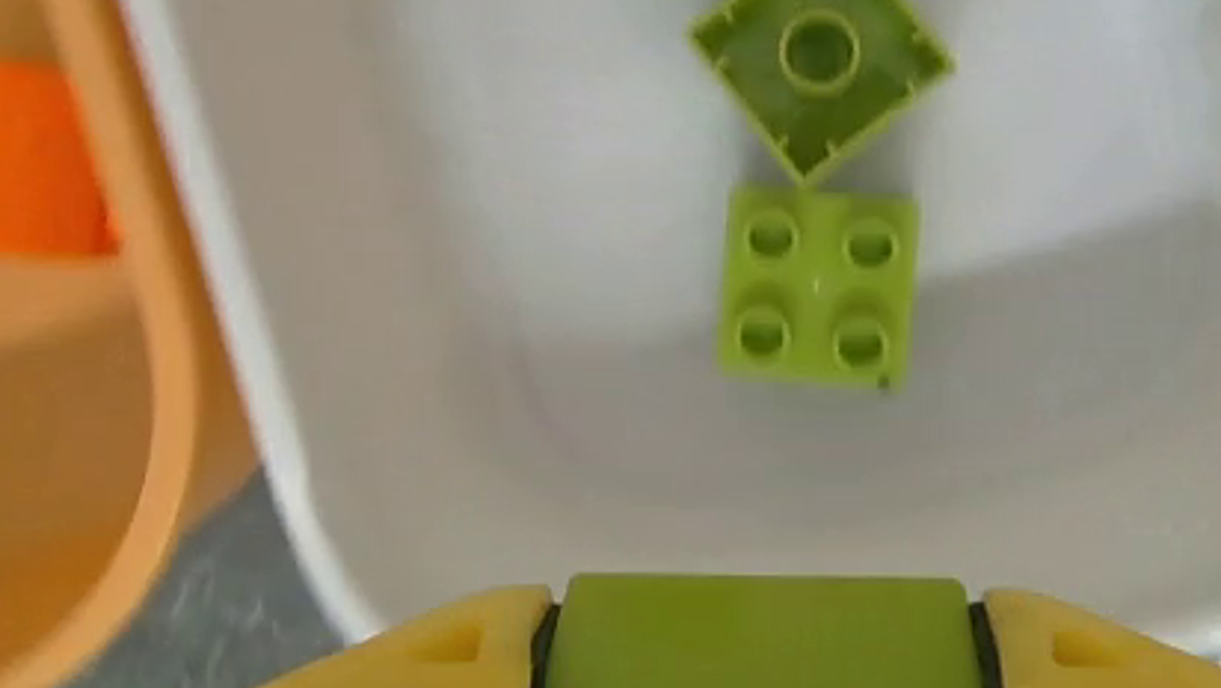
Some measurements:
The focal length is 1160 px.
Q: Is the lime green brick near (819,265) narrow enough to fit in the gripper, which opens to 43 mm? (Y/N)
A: Y
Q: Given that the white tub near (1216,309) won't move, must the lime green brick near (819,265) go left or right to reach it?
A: Right
